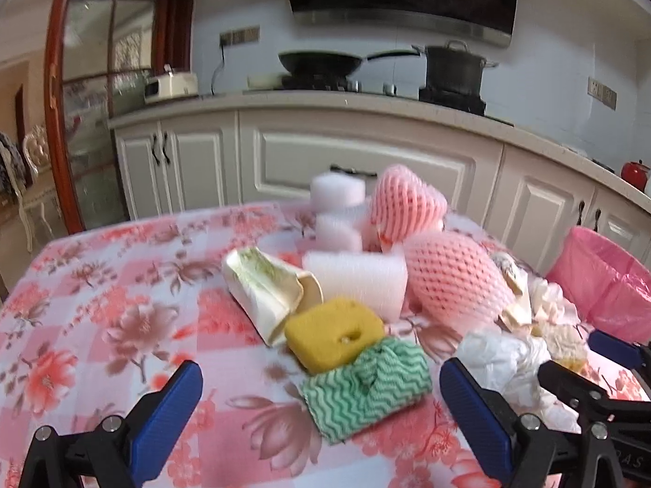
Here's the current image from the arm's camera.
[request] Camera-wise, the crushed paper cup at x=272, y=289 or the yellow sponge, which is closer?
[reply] The yellow sponge.
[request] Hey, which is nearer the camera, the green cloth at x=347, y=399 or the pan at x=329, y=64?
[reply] The green cloth.
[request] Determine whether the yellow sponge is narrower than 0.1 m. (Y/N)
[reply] Y.
